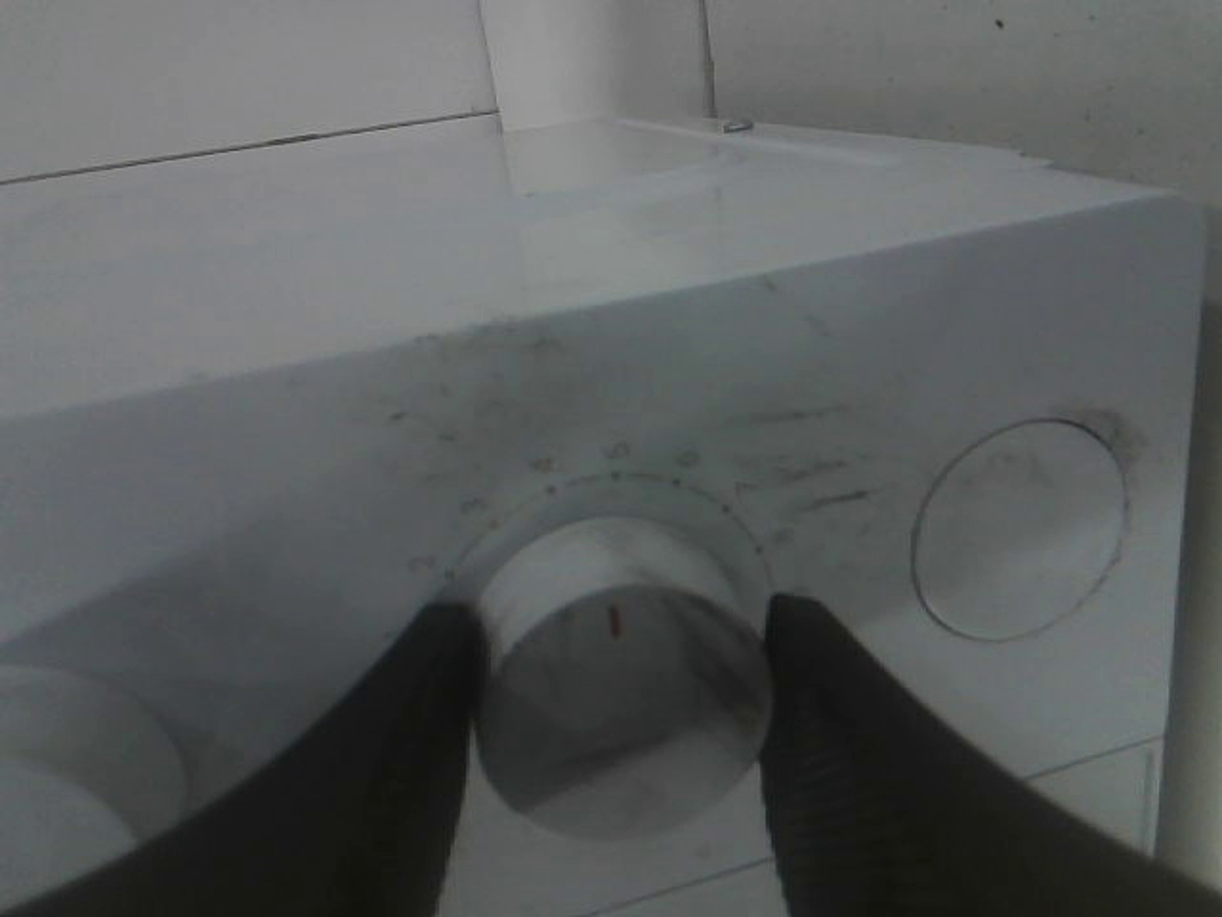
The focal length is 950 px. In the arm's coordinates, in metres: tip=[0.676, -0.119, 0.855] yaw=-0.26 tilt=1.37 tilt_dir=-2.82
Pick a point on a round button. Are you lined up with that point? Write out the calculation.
Round button: pixel (1016, 530)
Going straight down, the gripper lands at: (612, 670)
Error right in the picture ≈ -0.010 m (measured parallel to the ground, though from here the point appears right of the landing spot)
Error up in the picture ≈ -0.006 m (measured parallel to the ground, though from here the point appears above the landing spot)
Picture right, in the arm's axes = (cos(yaw), sin(yaw)) = (cos(-0.26), sin(-0.26)) = (0.966, -0.257)
Picture up, in the arm's axes = (-sin(yaw), cos(yaw)) = (0.257, 0.966)
Move = error right * picture right + error up * picture up = -0.010 * (0.966, -0.257) + (-0.006) * (0.257, 0.966) = (-0.011, -0.003) m
New position = tip + move = (0.676, -0.119) + (-0.011, -0.003) = (0.665, -0.122) m
Length of the move = sqrt((-0.011)^2 + (-0.003)^2) = 0.011 m
Lined up (within 0.02 m)? 0.011 < 0.02, so yes
